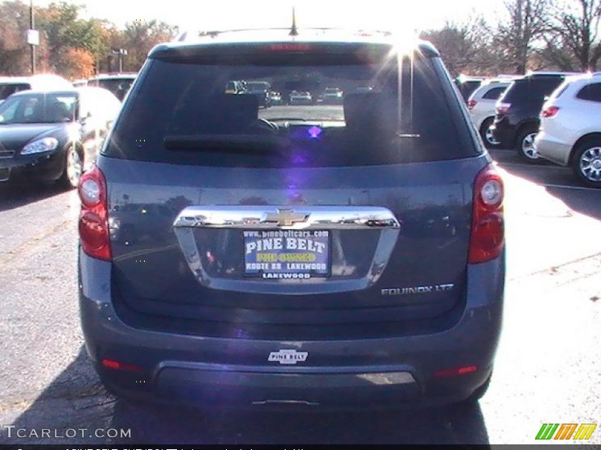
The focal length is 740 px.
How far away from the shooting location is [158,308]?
115 inches

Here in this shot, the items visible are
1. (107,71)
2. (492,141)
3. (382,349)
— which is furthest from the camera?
(107,71)

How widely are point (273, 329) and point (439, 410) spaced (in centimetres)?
127

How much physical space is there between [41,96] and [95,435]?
8.76 m

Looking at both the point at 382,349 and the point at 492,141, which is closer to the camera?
the point at 382,349

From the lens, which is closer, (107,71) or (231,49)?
(231,49)

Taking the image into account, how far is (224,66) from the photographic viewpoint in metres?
3.13

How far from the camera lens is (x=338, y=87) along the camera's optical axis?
3.19 metres

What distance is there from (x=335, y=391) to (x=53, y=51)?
153ft

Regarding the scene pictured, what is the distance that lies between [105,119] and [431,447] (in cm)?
950

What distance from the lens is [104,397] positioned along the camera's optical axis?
12.6 ft

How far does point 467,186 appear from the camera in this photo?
2881 millimetres

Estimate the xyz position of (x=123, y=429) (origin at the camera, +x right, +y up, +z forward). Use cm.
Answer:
(-84, -97, 351)

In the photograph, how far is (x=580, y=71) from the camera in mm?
27577

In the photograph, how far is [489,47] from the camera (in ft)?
113

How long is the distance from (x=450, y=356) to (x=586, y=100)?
9278 millimetres

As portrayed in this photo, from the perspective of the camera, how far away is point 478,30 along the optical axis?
117 feet

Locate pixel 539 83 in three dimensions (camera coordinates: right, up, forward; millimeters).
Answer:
(4622, 2747, 14380)

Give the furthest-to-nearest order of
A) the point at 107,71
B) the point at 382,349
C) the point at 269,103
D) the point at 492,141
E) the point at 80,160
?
the point at 107,71, the point at 492,141, the point at 80,160, the point at 269,103, the point at 382,349

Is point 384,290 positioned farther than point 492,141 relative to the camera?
No

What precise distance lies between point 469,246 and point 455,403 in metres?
0.94

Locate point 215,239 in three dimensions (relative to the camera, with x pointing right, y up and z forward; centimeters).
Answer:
(-32, -5, 281)

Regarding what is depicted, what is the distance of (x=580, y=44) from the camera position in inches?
1069
